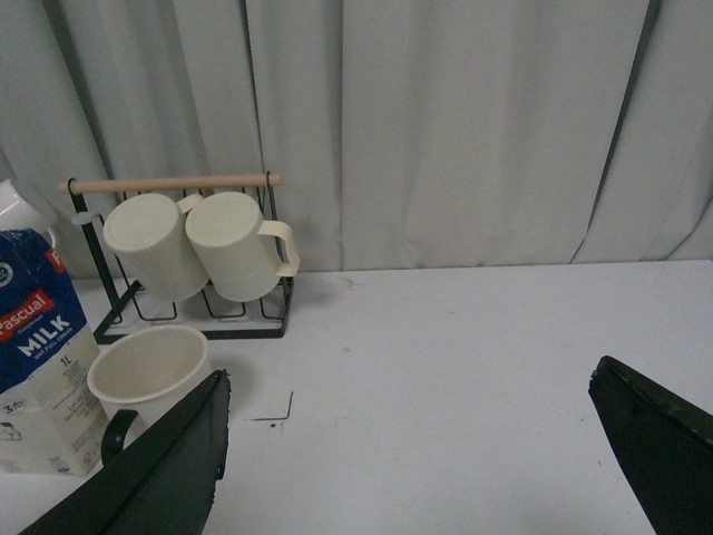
the cup at pixel (228, 233) left/right of gripper:
left
the small white mug at pixel (147, 370) left/right of gripper:
left
jaw tips to the small white mug at pixel (147, 370) forward along the gripper's axis:
0.23 m
gripper approach offset of the cup at pixel (228, 233):
0.31 m
